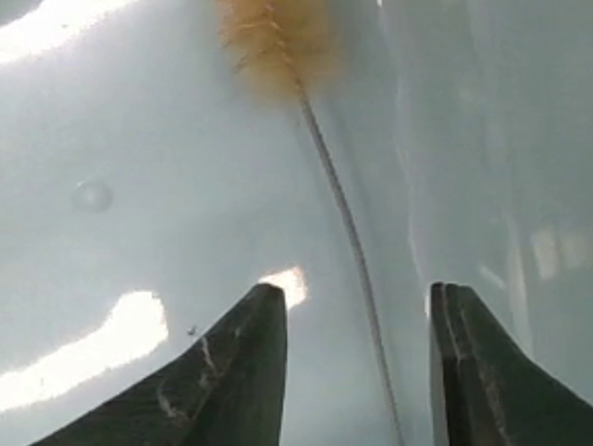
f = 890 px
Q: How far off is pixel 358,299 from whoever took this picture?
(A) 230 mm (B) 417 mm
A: A
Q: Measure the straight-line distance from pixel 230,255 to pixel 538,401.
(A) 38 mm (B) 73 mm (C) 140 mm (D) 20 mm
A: C
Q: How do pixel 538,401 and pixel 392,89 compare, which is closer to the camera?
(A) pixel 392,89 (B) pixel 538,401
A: B
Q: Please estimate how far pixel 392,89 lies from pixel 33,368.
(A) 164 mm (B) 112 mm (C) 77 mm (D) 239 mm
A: B
